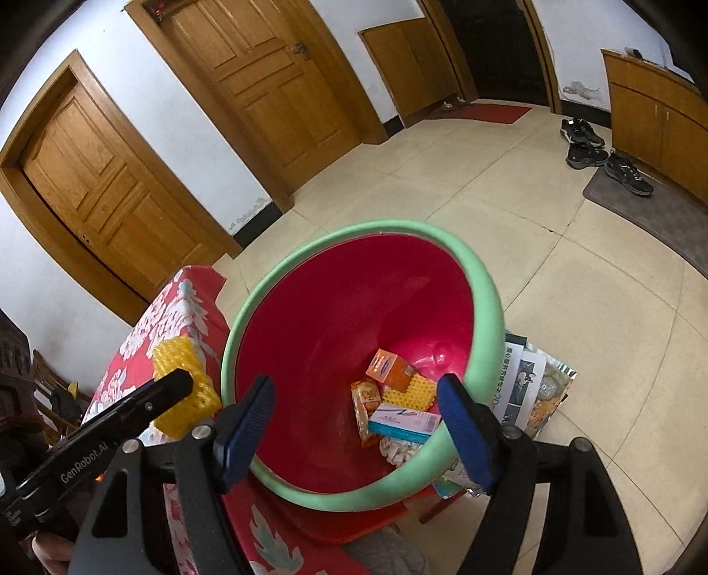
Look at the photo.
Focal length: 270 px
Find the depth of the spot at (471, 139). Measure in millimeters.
approximately 1292 millimeters
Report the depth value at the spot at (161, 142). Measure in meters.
approximately 1.025 meters
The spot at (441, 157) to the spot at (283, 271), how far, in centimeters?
approximately 139.4 centimeters
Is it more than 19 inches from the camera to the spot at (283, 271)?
no
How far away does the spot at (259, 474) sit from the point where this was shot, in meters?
approximately 0.161 meters
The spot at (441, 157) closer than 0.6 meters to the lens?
no
